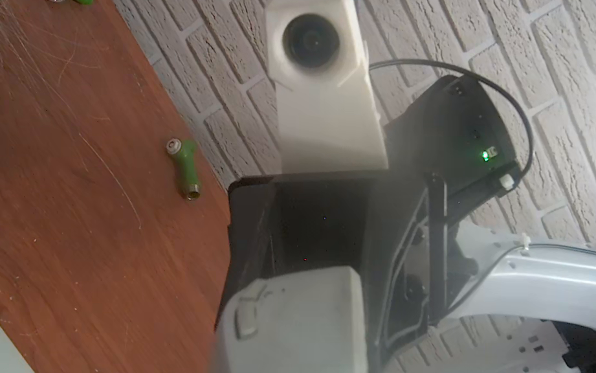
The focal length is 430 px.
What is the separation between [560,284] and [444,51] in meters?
0.401

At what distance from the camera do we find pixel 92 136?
1.592 feet

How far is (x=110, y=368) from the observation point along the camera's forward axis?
0.363 meters

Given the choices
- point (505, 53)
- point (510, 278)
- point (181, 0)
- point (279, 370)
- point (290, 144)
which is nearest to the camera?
point (279, 370)

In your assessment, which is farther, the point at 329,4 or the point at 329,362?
the point at 329,4

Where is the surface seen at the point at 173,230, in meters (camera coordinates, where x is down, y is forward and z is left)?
(0.052, 0.541, 0.156)

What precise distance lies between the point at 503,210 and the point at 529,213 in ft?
0.126

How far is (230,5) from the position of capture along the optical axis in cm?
69.6

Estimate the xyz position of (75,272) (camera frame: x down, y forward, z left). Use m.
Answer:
(0.072, 0.378, 0.197)

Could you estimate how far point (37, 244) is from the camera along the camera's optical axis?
1.175ft

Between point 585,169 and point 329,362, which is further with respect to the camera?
point 585,169

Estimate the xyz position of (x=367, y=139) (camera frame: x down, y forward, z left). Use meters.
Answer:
(-0.020, 0.201, -0.031)

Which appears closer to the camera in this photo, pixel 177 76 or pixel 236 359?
pixel 236 359

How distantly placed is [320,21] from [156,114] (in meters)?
0.495

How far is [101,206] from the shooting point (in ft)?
1.460

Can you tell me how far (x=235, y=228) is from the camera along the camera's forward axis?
19.5 centimetres

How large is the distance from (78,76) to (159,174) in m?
0.143

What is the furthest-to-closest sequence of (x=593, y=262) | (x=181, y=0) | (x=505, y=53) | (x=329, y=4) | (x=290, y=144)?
(x=181, y=0) > (x=505, y=53) > (x=593, y=262) > (x=290, y=144) > (x=329, y=4)

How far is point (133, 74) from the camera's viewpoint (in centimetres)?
63.0

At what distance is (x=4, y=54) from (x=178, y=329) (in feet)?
1.026

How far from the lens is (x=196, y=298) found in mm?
515

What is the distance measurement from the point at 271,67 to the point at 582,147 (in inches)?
24.62

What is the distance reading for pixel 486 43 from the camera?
64.3 cm
